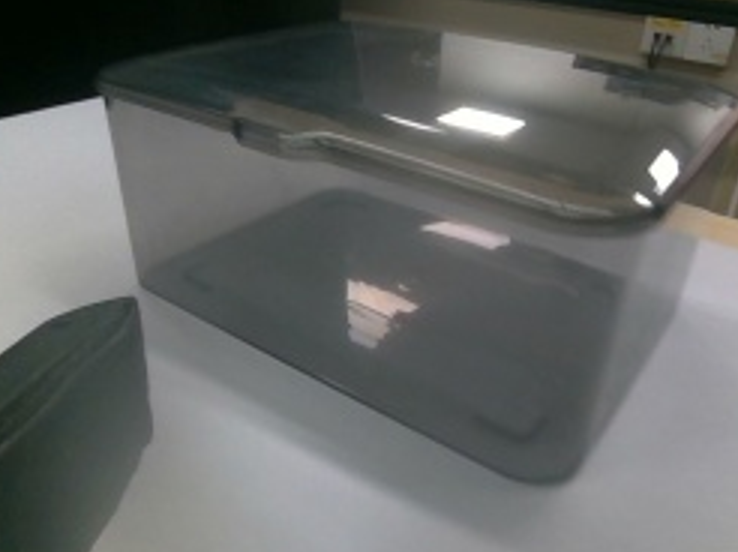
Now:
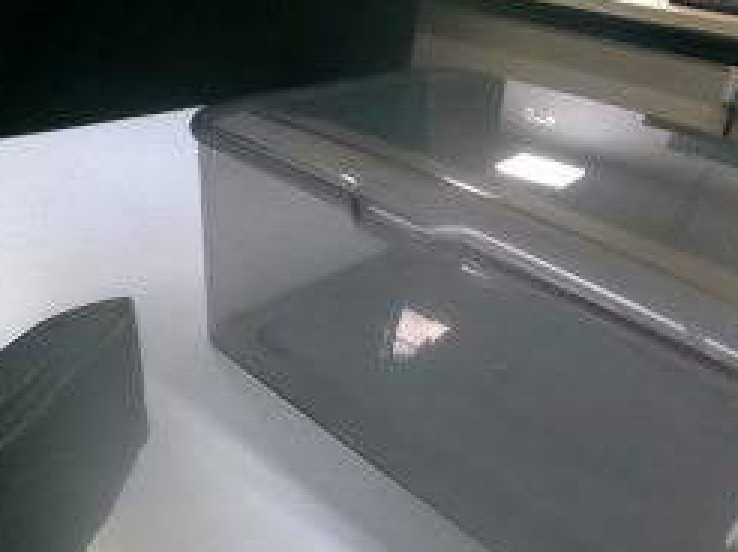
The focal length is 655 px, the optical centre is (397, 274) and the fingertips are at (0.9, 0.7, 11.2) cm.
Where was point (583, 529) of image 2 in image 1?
[468, 390]
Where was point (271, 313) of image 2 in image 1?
[197, 257]
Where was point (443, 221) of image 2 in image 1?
[309, 128]
